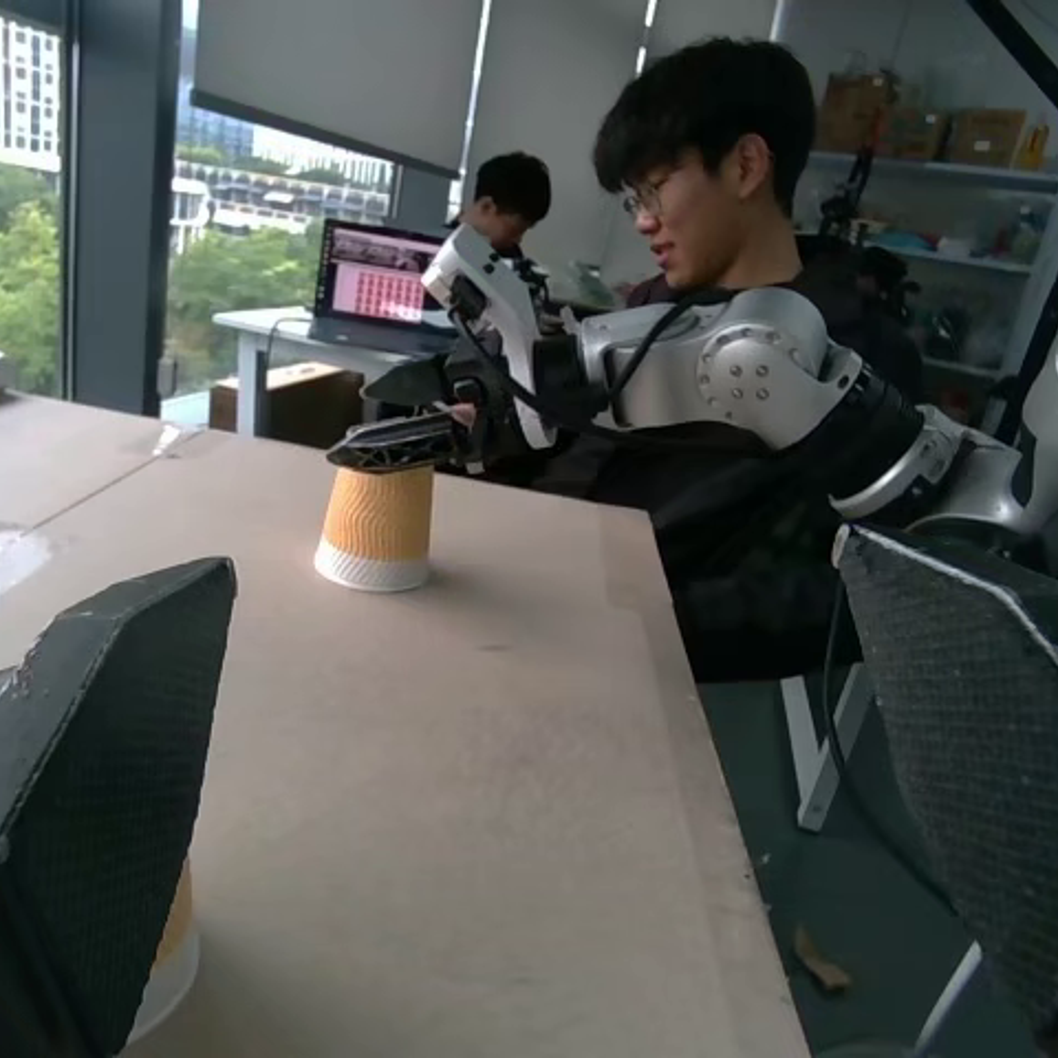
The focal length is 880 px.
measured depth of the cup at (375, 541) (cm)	47.4
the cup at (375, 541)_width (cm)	5.7
